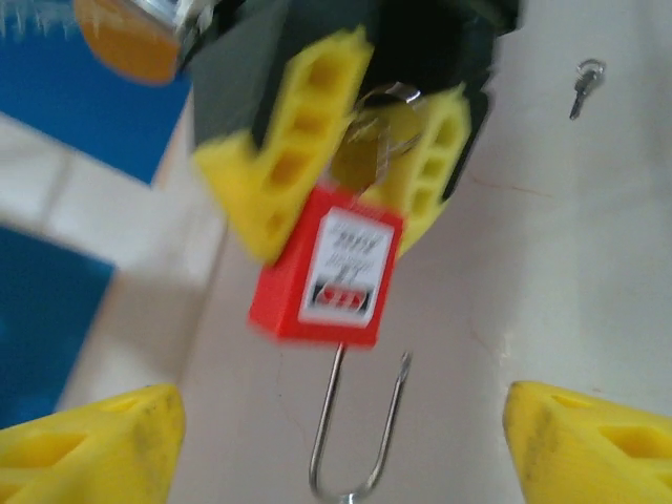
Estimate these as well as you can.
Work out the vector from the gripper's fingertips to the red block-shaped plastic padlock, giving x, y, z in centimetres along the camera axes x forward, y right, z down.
2.2, -0.5, -2.3
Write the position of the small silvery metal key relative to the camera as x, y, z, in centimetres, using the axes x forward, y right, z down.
27.9, 17.4, -12.3
